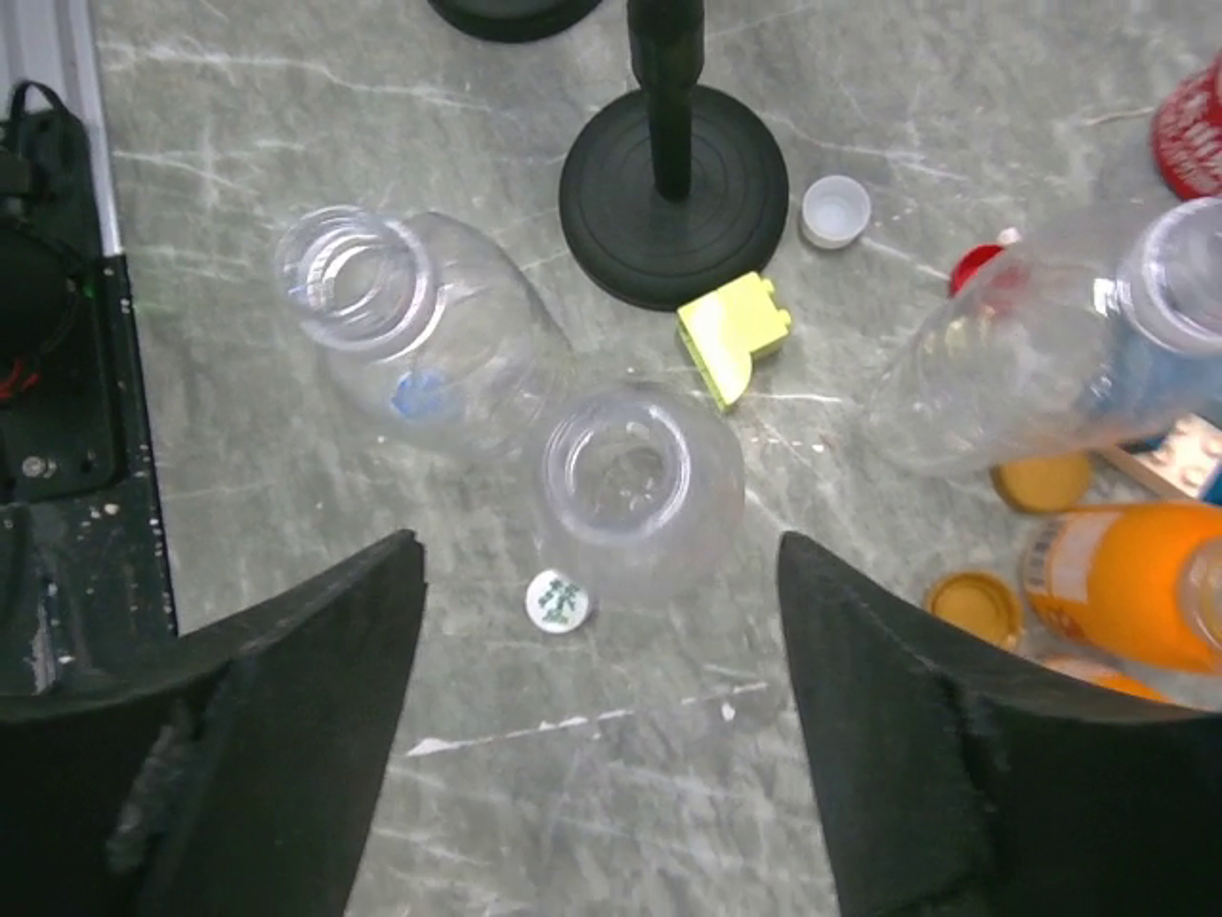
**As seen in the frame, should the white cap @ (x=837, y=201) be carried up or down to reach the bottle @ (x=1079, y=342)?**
down

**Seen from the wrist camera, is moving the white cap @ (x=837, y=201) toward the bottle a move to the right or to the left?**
right

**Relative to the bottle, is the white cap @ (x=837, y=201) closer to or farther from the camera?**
farther

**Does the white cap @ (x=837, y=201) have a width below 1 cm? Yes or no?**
no

